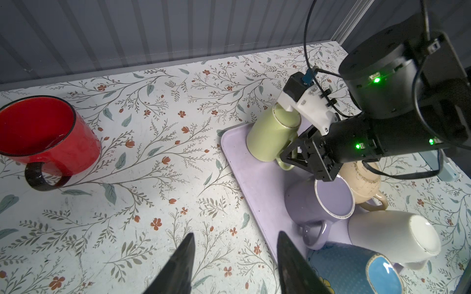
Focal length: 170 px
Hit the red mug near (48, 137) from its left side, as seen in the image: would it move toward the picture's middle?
yes

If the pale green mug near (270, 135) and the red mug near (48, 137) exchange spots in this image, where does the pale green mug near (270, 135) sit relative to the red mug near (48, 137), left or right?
left

